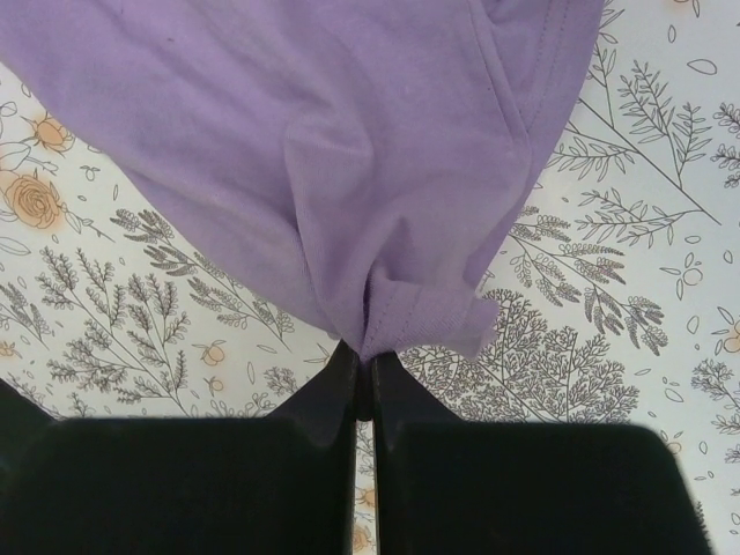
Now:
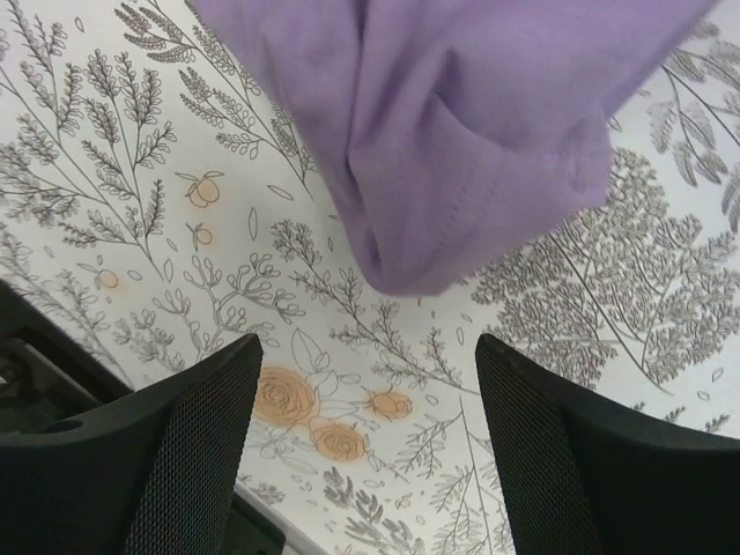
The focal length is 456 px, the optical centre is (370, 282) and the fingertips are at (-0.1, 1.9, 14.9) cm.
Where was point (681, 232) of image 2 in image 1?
[564, 339]
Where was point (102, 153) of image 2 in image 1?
[141, 337]
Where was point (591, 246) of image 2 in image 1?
[500, 358]
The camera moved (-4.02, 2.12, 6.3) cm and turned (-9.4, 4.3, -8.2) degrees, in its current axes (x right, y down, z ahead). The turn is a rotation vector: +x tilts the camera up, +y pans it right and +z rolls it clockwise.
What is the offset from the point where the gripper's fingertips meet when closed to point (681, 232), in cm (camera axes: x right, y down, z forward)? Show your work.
Match in image 1: (564, 339)
Lens distortion: small
Corrected for the turn = (564, 339) rotated by (9.4, -4.3, 8.2) degrees = (519, 287)
Parallax in x = 519 - 681 = -162 px
Pixels from centre = 519 - 370 = 149 px
Depth = (focal length · move right - pixels from centre · move ahead) / parallax = (456 · (-4.02) - 149 · 6.3) / (-162) = (-1833.12 - 938.7) / (-162) = -2771.82 / (-162) = 17.1 cm
Right of the camera = (x - centre x) · depth / focal length = (681 - 370) · 17.1 / 456 = 11.7 cm
Down from the camera = (y - centre y) · depth / focal length = (232 - 282) · 17.1 / 456 = -1.9 cm
From the fingertips = (right, down, depth) - fingertips = (11.7, -1.9, 17.1) - (-0.1, 1.9, 14.9) = (11.8, -3.8, 2.2) cm
Is that point where the fingertips would close? no
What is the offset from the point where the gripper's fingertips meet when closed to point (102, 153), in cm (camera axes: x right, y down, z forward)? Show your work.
Match in image 1: (141, 337)
Lens distortion: small
Corrected for the turn = (141, 337) rotated by (9.4, -4.3, 8.2) degrees = (96, 226)
Parallax in y = 226 - 153 = 73 px
Pixels from centre = 226 - 282 = -56 px
Depth = (focal length · move down - pixels from centre · move ahead) / parallax = (456 · 2.12 - (-56) · 6.3) / 73 = (966.72 - (-352.8)) / 73 = 1319.52 / 73 = 18.1 cm
Right of the camera ≈ -10.8 cm
Down from the camera ≈ -5.2 cm
From the fingertips = (right, down, depth) - fingertips = (-10.8, -5.2, 18.1) - (-0.1, 1.9, 14.9) = (-10.7, -7.1, 3.2) cm
Is that point where the fingertips would close? no
